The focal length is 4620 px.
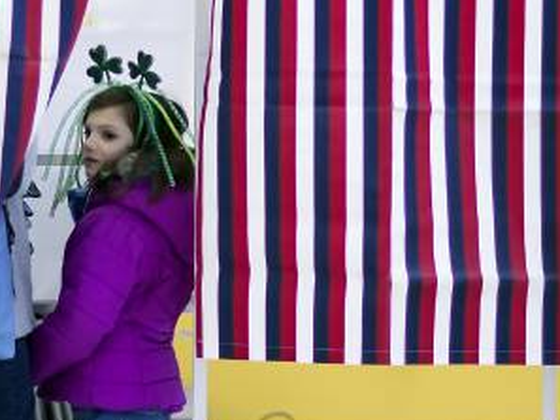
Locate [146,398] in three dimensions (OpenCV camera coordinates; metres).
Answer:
(-0.25, 0.36, 8.69)

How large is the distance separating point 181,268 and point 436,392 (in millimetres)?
8564

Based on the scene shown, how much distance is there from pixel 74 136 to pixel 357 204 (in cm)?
128

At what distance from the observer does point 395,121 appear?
8795mm

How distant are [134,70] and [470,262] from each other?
1.15 metres

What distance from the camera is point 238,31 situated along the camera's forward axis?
341 inches

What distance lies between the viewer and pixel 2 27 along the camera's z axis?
841 cm

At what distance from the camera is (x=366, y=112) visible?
879 cm

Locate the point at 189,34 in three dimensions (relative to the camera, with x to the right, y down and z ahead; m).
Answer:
(-0.19, -0.37, 9.78)

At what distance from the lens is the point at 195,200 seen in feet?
28.6

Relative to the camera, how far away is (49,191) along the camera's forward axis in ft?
31.9

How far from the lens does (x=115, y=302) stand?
863 centimetres

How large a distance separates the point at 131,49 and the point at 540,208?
1285mm

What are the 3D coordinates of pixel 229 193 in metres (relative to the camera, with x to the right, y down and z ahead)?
(-0.10, -0.03, 8.70)

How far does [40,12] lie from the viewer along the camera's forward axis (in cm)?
848

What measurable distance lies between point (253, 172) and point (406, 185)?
12.3 inches

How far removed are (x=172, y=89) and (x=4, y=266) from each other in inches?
55.5

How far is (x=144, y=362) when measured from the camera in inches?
343
